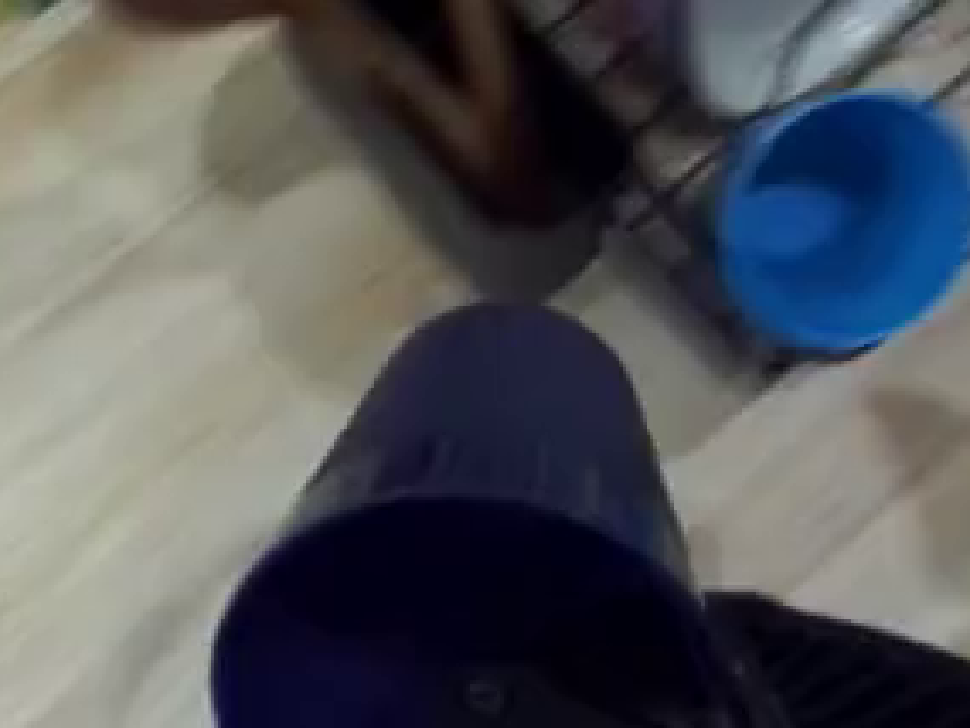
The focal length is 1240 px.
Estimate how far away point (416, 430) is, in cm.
18.3
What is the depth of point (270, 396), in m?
0.487
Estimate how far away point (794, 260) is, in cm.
44.2
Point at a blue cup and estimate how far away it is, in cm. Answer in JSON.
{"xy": [849, 195], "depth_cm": 41.9}
